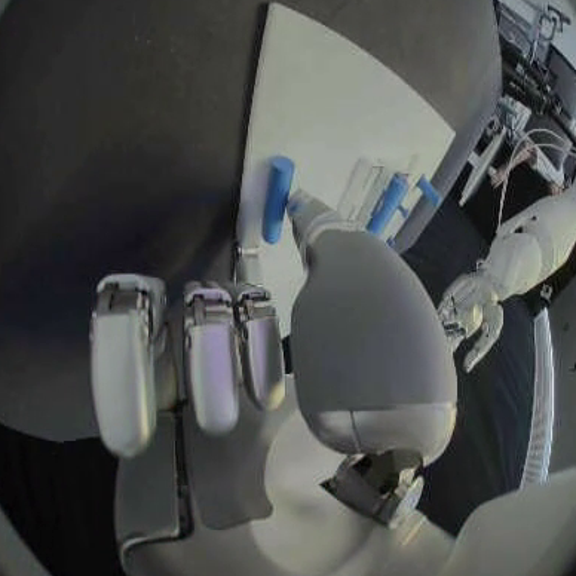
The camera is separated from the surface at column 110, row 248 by 8.5 centimetres.
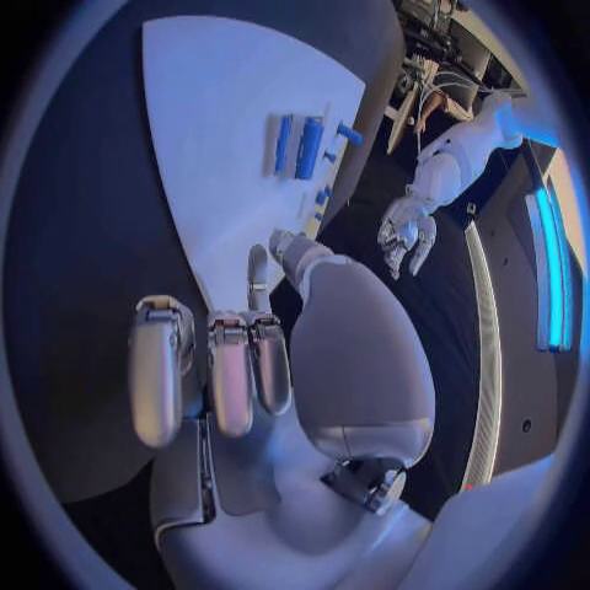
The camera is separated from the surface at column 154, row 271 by 11.3 centimetres.
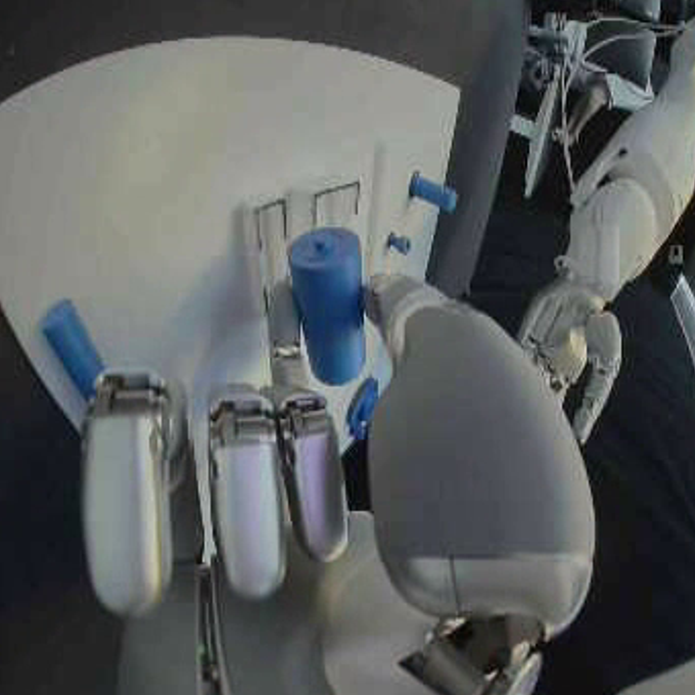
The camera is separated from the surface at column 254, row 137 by 11.8 centimetres.
